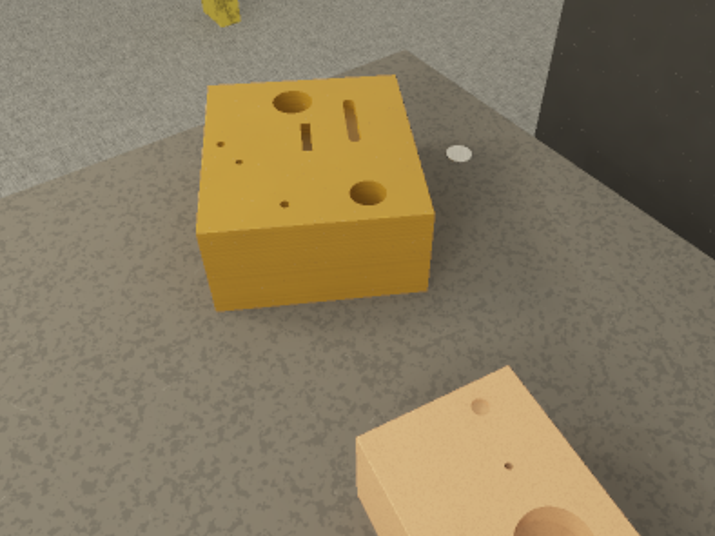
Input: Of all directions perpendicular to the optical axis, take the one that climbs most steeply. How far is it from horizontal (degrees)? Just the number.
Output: 42
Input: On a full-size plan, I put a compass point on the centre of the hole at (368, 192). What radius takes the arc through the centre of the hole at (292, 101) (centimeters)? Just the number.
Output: 12.3
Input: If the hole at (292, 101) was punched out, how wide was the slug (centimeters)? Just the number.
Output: 3.1
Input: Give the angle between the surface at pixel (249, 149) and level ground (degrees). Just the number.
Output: 0
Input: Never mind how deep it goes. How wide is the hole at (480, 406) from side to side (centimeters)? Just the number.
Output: 1.0
